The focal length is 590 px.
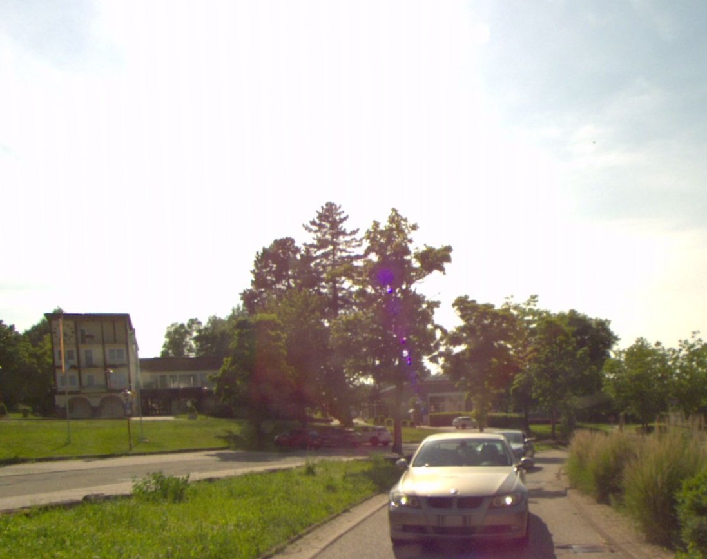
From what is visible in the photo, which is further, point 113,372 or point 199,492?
point 113,372

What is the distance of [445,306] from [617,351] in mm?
46679

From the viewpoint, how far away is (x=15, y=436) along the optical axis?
109ft

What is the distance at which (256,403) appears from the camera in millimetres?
38906

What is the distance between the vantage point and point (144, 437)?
38.5 m

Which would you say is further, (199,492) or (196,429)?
(196,429)

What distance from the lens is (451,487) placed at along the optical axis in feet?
24.4

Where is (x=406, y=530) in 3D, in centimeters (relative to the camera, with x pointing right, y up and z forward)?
(61, -286, 634)

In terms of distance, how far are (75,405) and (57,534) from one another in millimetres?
74075

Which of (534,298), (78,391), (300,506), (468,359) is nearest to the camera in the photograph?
(300,506)

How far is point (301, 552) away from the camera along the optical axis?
7.08 metres

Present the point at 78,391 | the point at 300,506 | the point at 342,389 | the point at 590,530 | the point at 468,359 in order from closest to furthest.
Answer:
the point at 590,530 < the point at 300,506 < the point at 468,359 < the point at 342,389 < the point at 78,391

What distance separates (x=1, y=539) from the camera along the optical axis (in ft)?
21.0

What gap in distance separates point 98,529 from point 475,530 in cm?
472

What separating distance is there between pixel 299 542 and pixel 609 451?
5488 mm

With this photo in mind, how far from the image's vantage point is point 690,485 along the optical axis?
5.62m

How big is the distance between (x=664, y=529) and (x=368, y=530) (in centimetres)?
459

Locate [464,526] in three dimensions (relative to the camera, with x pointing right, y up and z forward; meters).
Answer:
(1.40, -3.06, 6.83)

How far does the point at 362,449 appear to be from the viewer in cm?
4059

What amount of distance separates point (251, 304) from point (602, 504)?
6368 cm

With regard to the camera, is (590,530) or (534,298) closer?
(590,530)

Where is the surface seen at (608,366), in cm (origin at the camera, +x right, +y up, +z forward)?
(2861, -920, 6230)

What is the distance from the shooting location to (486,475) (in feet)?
26.2
